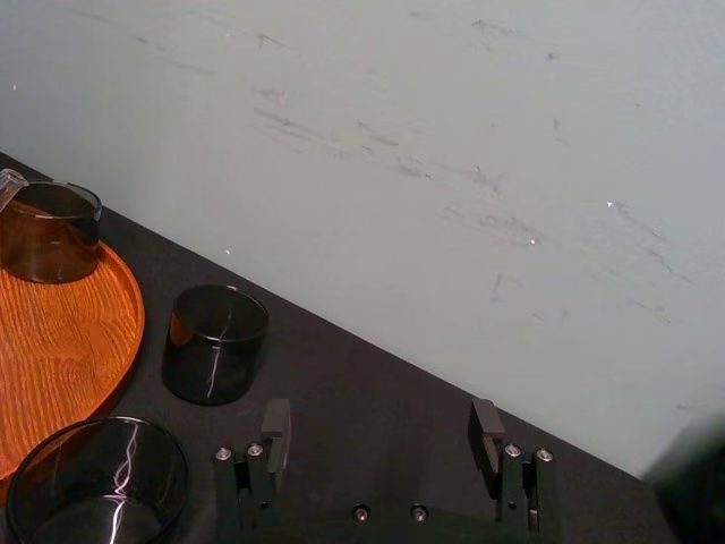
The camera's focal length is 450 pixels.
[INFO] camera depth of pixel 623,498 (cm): 38.0
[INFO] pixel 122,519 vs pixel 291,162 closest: pixel 122,519
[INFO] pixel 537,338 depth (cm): 40.7
